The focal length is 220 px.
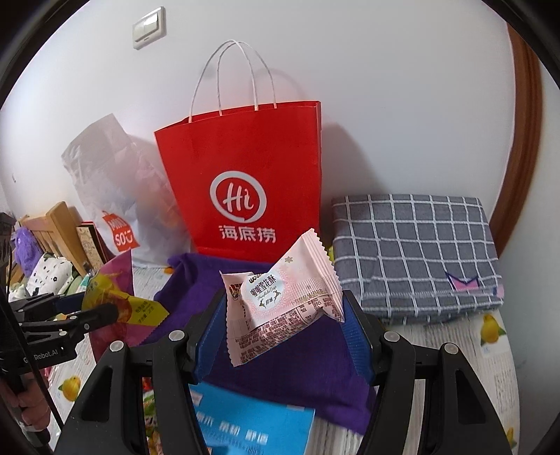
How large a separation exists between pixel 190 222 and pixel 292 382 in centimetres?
29.2

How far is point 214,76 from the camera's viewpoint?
292mm

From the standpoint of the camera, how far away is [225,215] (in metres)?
0.32

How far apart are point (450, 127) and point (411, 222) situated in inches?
8.24

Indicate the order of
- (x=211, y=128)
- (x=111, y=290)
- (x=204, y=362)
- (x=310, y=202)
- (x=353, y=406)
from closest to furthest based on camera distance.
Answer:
(x=204, y=362) → (x=111, y=290) → (x=353, y=406) → (x=211, y=128) → (x=310, y=202)

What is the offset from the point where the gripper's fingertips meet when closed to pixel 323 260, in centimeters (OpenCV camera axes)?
(1.9, -2.5, -2.0)

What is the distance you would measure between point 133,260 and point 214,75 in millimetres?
421

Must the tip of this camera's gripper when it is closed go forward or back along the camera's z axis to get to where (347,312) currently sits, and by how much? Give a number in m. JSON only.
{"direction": "back", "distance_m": 0.038}

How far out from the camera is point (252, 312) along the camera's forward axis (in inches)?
4.21

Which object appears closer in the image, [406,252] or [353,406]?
[353,406]

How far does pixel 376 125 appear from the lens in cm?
31.4

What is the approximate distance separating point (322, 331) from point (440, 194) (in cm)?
36.2

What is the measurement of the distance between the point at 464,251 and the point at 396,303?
0.654 feet

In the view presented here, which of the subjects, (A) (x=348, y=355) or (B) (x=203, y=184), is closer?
(A) (x=348, y=355)

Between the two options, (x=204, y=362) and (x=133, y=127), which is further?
(x=133, y=127)

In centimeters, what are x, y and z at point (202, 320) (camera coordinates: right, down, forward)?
(-3.4, 3.4, 8.0)

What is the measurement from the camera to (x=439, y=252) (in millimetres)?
309

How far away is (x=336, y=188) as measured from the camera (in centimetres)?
40.0

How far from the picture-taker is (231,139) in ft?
0.78

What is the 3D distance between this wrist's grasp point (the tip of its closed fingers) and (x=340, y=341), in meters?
0.19

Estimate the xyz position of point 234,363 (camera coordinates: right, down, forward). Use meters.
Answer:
(-0.028, 0.070, 0.103)

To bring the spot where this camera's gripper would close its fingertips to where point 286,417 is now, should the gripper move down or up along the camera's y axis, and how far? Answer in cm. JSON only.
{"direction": "down", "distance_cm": 13.9}

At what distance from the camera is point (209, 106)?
33.1cm

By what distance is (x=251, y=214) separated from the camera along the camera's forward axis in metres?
0.31

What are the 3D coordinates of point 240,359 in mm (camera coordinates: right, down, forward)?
(-24, 67, 103)

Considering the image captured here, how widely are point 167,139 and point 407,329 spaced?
44.5 centimetres

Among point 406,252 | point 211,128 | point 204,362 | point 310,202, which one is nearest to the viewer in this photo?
point 204,362
